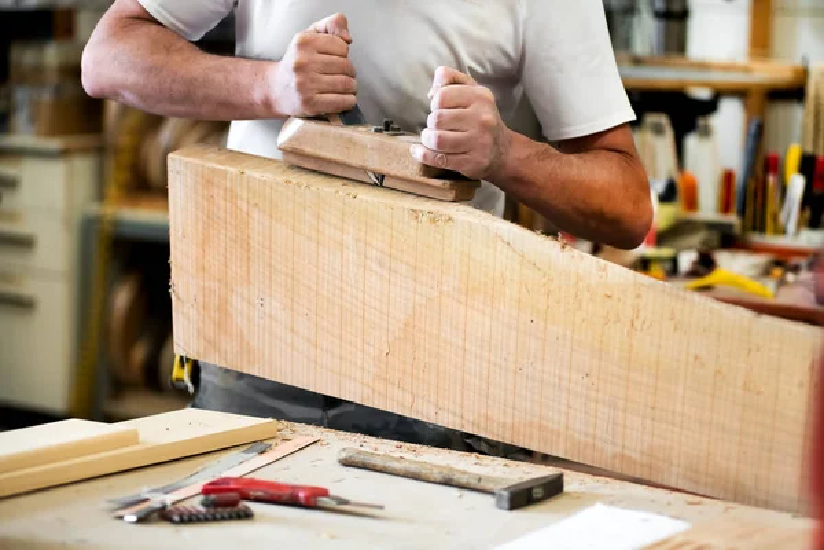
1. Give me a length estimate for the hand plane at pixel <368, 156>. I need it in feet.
0.8 ft
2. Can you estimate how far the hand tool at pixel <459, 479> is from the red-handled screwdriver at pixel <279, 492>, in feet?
0.7 ft
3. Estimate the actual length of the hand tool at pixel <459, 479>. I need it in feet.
0.8 ft
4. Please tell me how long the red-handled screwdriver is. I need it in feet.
0.6 ft
